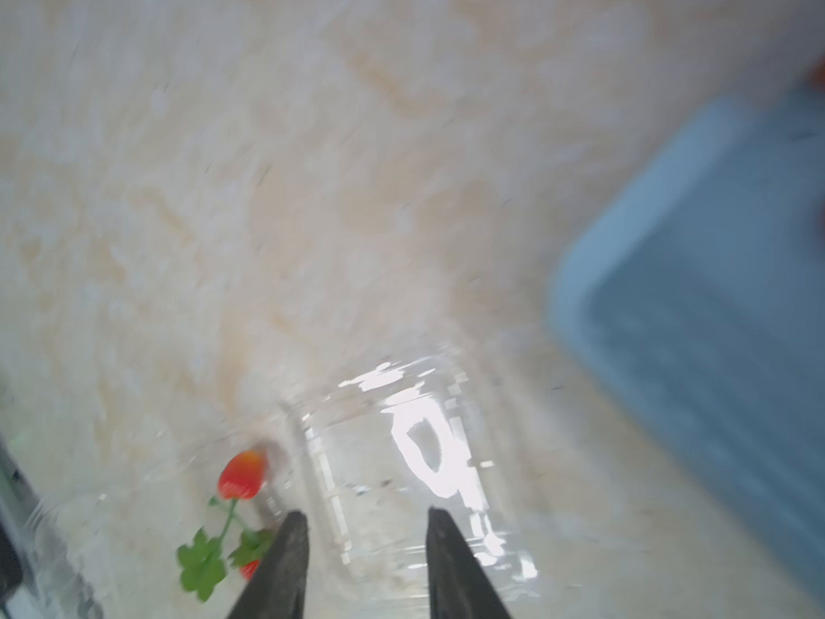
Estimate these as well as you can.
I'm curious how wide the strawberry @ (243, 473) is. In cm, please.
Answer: 2.0 cm
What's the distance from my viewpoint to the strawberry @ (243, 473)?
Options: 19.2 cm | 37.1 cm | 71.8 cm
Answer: 19.2 cm
